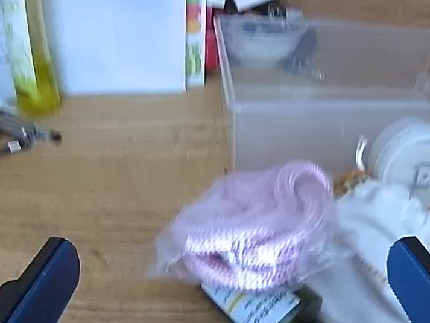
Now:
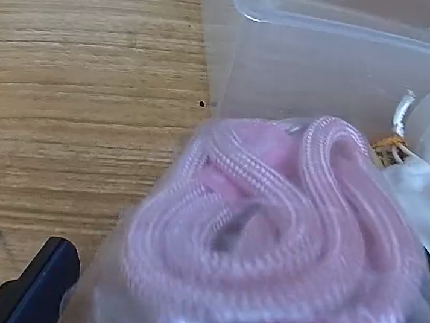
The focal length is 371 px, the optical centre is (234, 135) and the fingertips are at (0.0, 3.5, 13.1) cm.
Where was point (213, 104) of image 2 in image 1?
[232, 170]
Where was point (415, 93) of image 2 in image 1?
[368, 136]
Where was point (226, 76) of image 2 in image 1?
[234, 151]
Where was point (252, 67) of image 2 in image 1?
[253, 143]
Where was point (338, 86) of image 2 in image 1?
[323, 145]
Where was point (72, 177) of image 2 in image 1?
[145, 220]
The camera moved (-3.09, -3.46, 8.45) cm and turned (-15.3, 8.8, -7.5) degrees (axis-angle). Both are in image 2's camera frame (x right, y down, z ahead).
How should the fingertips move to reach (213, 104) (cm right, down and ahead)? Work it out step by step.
Same point in image 1: (232, 170)
Lens distortion: small
With the camera's turn undone = (232, 170) rotated by (15.3, -8.8, 7.5) degrees = (176, 66)
Disparity in y = 66 − 104 = -38 px
Pixels from centre = 66 − 135 = -69 px
Depth = (focal length × move down − pixels from centre × move ahead) / disparity = (371 × (-3.46) − (-69) × 8.45) / (-38) = (-1283.66 − (-583.05)) / (-38) = -700.61 / (-38) = 18.4 cm
Right of the camera = (x − centre x) × depth / focal length = (213 − 234) × 18.4 / 371 = -1.0 cm
Down from the camera = (y − centre y) × depth / focal length = (104 − 135) × 18.4 / 371 = -1.5 cm
Offset = (right, down, depth) − fingertips = (-1.0, -1.5, 18.4) − (0.0, 3.5, 13.1) = (-1.0, -5.0, 5.3) cm
Between the fingers? no
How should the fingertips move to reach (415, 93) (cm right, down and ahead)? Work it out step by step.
Same point in image 1: (368, 136)
Lens distortion: too large to triangulate
Depth by eye ≈ 16.5 cm
Right of the camera ≈ 8.8 cm
Down from the camera ≈ -2.0 cm
Offset = (right, down, depth) − fingertips = (8.8, -2.0, 16.5) − (0.0, 3.5, 13.1) = (8.8, -5.5, 3.4) cm
Between the fingers? no
